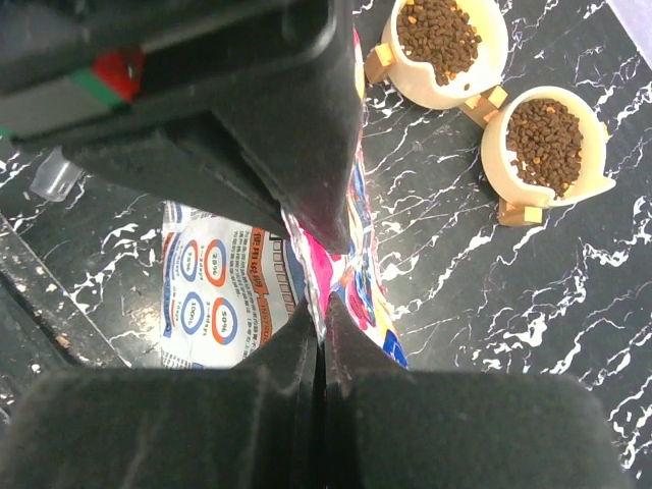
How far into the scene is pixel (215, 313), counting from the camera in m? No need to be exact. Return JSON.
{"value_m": 0.22}
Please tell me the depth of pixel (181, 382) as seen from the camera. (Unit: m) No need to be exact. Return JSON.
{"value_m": 0.03}
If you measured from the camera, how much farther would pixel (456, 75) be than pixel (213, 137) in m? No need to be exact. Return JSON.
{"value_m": 0.35}
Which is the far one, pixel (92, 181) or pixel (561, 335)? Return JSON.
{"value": "pixel (561, 335)"}
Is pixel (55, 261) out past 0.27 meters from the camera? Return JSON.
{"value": true}
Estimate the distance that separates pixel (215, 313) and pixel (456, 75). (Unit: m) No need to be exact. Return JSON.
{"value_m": 0.36}
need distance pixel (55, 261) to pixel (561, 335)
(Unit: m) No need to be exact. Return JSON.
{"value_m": 0.54}
